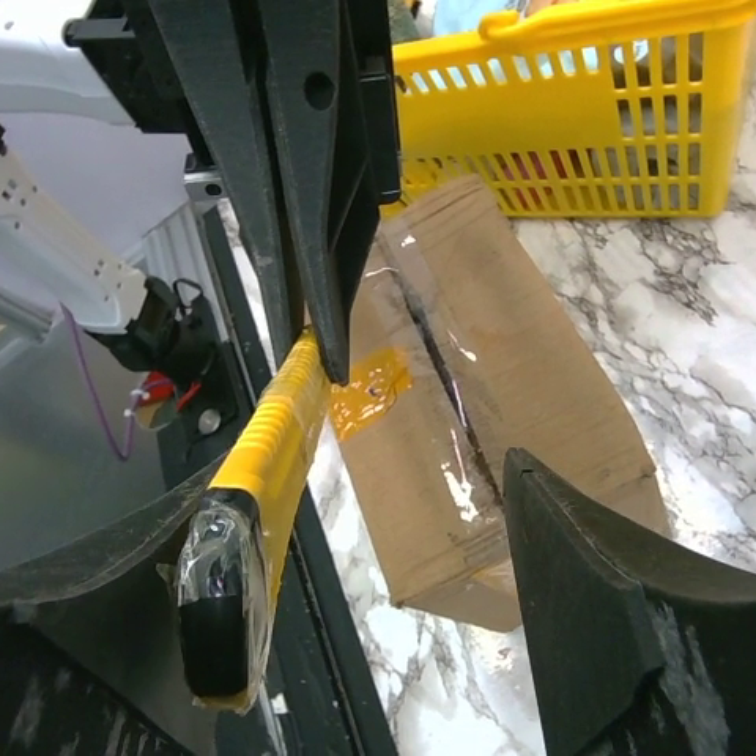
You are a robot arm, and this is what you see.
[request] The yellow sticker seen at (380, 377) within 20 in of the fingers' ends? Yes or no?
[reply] yes
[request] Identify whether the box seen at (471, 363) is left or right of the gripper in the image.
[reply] right
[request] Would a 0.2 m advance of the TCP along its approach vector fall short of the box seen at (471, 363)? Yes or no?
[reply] no
